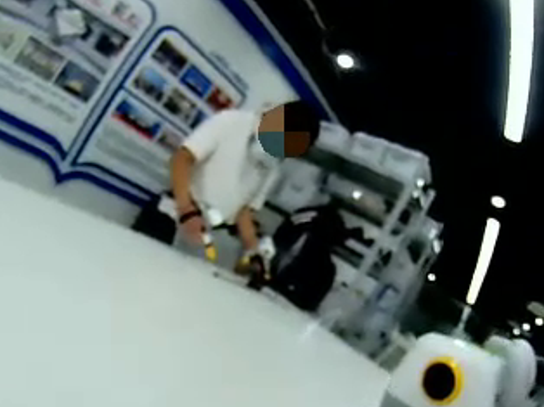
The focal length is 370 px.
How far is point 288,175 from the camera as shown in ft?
9.875

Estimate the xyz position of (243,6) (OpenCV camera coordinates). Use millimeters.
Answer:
(-176, -1528, 2524)

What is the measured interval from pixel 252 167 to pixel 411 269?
2.383 metres

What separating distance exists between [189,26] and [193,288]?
199.3 centimetres

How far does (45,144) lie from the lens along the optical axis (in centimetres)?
187.2

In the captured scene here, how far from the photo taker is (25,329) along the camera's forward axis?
326mm

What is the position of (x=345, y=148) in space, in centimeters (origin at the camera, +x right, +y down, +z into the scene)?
(56.1, -42.8, 273.9)

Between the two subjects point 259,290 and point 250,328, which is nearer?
point 250,328

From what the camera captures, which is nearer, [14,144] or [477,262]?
[14,144]

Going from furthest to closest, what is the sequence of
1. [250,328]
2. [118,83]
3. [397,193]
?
[397,193] → [118,83] → [250,328]

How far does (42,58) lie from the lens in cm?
165.4

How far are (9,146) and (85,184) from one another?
59.7 cm

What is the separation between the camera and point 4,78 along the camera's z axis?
1531 millimetres

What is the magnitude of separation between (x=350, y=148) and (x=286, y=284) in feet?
3.702

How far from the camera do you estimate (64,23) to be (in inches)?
65.62

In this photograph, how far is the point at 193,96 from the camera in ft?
8.354

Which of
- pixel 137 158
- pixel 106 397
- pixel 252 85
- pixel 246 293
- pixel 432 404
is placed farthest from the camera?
pixel 252 85

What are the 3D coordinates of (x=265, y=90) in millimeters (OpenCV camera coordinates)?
(-36, -971, 3052)

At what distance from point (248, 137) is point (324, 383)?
1127 millimetres

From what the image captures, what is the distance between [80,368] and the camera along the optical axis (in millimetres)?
332

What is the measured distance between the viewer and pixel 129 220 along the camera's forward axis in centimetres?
254.0

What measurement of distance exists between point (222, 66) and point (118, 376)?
2.586 m
